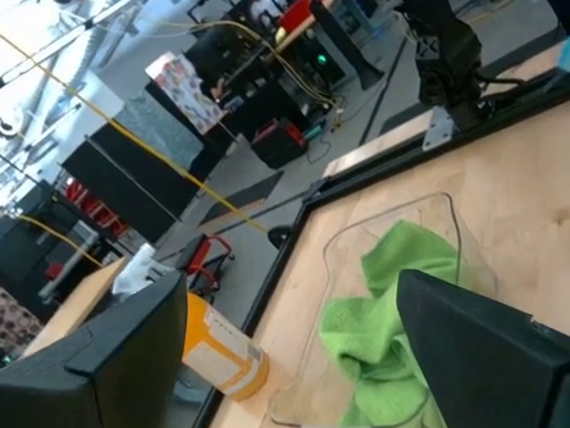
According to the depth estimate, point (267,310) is 75.7 cm from the camera.
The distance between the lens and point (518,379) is 6.6 cm.
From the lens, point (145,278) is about 56.2 cm away.
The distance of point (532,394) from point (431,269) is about 39.4 cm.
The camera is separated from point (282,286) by 77.9 cm.
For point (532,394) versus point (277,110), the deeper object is point (277,110).
